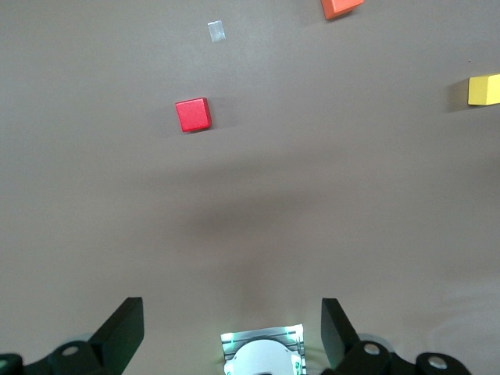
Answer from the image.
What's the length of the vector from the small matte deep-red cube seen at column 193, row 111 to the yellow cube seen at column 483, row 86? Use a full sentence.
The direct distance between the small matte deep-red cube seen at column 193, row 111 and the yellow cube seen at column 483, row 86 works out to 516 mm.
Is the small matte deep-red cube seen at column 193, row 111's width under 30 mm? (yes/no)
no
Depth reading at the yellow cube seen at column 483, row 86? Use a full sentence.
The range from the camera to the yellow cube seen at column 483, row 86 is 537 mm.
